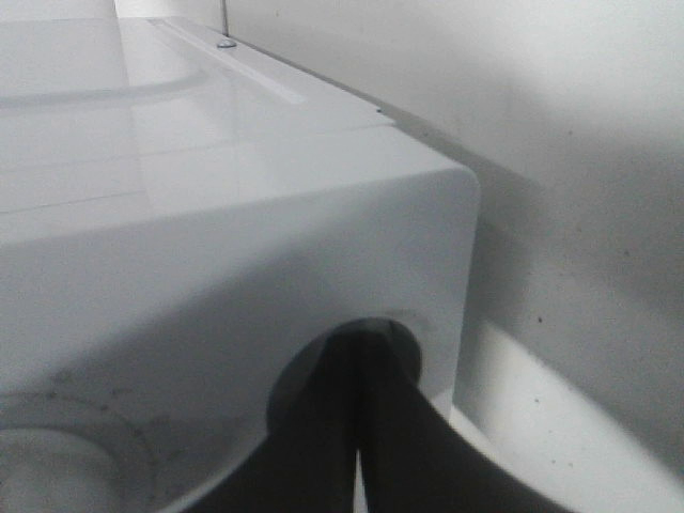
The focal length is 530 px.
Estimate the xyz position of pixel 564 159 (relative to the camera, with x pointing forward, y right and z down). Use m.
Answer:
(0.109, 0.045, -0.016)

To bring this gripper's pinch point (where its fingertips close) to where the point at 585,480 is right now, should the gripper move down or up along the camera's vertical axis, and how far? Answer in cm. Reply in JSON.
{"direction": "down", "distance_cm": 2.1}

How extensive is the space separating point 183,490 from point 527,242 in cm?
8.6

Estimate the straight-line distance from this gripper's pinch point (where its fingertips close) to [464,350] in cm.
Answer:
4.5

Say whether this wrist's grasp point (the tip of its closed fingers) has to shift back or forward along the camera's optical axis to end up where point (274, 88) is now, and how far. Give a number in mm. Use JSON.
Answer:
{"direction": "forward", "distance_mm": 35}

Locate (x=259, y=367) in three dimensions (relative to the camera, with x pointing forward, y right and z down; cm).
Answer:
(9.4, -1.5, 2.3)

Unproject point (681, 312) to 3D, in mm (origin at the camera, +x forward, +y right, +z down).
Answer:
(91, 57, 13)

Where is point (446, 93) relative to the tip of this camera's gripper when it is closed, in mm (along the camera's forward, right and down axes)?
(19, 27, -69)

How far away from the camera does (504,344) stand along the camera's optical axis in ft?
0.437

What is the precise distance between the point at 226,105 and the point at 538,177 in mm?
78

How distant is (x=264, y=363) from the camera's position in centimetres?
9.4

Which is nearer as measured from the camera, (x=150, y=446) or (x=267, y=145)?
(x=150, y=446)

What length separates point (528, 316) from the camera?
124mm

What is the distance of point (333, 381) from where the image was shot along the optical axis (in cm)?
9.5

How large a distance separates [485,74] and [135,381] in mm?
99

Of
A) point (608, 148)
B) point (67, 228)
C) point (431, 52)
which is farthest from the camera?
point (431, 52)

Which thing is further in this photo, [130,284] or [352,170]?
[352,170]

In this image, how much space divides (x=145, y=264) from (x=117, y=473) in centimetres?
3.6

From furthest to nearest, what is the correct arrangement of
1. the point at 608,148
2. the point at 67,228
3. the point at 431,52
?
the point at 431,52 → the point at 608,148 → the point at 67,228

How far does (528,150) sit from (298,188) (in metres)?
0.055

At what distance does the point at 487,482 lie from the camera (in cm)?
6.7

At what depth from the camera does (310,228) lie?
89 millimetres

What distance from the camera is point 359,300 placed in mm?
99

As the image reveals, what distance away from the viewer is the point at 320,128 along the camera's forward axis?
122 mm

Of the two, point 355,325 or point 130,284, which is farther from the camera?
point 355,325

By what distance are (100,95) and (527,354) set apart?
12.1cm

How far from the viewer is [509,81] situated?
0.391 feet
